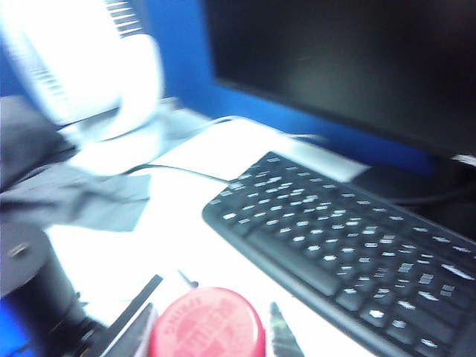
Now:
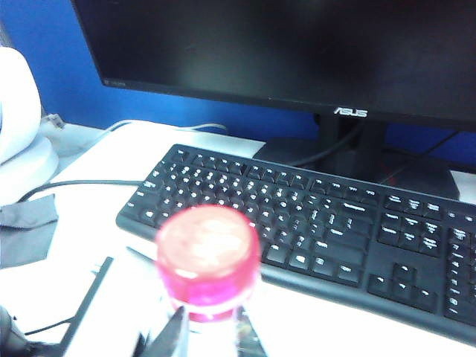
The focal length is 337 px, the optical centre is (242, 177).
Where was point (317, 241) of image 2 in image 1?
[401, 300]
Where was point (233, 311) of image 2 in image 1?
moved
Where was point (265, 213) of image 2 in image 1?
[346, 250]
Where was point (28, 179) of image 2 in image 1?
[137, 154]
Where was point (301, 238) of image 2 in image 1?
[381, 291]
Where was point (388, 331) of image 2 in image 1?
out of view
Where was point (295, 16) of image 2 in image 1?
[433, 42]
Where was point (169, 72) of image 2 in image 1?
[278, 81]
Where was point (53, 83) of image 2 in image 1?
[177, 70]
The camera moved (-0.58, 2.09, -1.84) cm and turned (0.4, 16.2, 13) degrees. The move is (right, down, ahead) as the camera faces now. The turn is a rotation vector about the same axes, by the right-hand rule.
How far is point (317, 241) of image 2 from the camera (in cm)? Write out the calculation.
Match in image 1: (401, 300)
Lens distortion: small
Without the rotation = (401, 300) rotated by (-0.4, -16.2, -13) degrees = (318, 266)
Shift in y = 266 − 241 = 25 px
Pixels from centre = 266 − 177 = 89 px
Depth = (focal length × move down − pixels from centre × move ahead) ÷ shift = (337 × 2.09 − 89 × (-1.84)) ÷ 25 = (704.33 − (-163.76)) ÷ 25 = 868.09 ÷ 25 = 34.7 cm
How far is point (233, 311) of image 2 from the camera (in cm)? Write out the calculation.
Match in image 1: it moved, so can't triangulate
Depth ≈ 9.3 cm
